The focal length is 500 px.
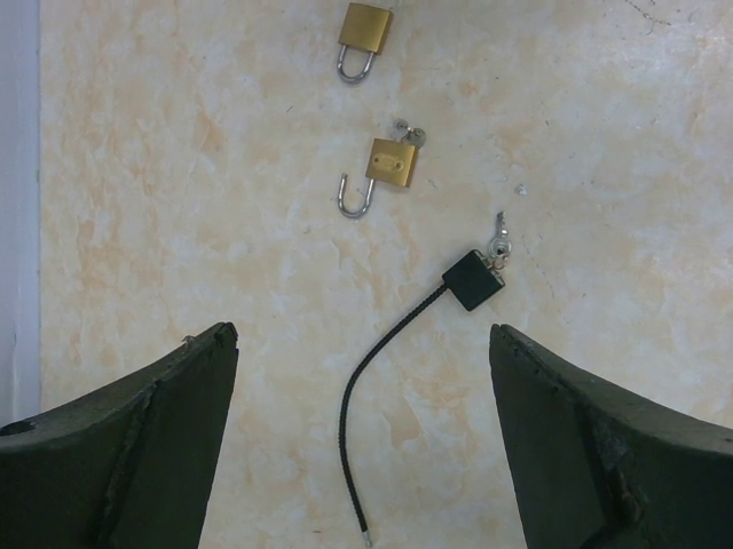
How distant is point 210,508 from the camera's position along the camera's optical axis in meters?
0.484

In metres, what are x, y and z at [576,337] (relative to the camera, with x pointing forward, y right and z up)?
(0.338, 0.143, -0.043)

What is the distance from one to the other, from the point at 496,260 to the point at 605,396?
26.8cm

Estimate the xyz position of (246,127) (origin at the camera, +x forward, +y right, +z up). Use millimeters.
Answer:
(442, -107, 132)

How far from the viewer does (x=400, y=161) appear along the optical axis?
0.370m

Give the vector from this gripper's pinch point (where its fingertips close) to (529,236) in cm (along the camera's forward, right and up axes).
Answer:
(19.8, 11.6, 4.6)

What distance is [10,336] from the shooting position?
59.1 cm

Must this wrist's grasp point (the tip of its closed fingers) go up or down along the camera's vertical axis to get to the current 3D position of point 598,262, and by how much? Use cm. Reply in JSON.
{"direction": "up", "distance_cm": 2.7}

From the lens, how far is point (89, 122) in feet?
1.734

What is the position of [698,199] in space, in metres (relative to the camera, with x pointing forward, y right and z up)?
(0.306, 0.205, 0.047)

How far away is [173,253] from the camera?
0.486 metres

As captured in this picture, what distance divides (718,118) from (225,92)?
0.382m

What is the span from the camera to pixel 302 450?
43.5cm

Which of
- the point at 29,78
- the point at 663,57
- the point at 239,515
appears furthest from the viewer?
the point at 29,78

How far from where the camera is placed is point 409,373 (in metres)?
0.390

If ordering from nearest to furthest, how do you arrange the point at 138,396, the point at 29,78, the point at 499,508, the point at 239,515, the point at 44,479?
1. the point at 44,479
2. the point at 138,396
3. the point at 499,508
4. the point at 239,515
5. the point at 29,78

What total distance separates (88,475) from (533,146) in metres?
0.336

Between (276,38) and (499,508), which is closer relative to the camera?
(499,508)

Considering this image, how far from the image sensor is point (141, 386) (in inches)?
3.74

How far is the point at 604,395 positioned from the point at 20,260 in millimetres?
677

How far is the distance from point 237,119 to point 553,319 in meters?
0.317

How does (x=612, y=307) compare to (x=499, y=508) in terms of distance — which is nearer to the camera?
(x=612, y=307)

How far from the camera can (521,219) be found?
34.9cm

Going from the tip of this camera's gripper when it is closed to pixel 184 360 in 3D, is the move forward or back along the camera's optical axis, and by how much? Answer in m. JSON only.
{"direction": "back", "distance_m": 0.039}

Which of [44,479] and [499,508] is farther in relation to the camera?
[499,508]

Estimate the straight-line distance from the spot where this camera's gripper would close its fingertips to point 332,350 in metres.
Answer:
0.273

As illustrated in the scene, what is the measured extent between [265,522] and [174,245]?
0.277 m
